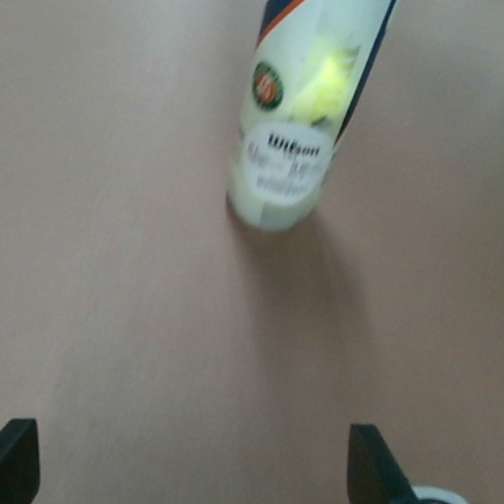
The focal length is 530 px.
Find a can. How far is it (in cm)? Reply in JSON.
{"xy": [294, 171], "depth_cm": 35.7}
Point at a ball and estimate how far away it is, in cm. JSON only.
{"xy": [328, 79], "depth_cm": 30.2}
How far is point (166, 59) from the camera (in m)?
0.537
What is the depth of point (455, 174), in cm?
49.9
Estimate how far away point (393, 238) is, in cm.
42.6
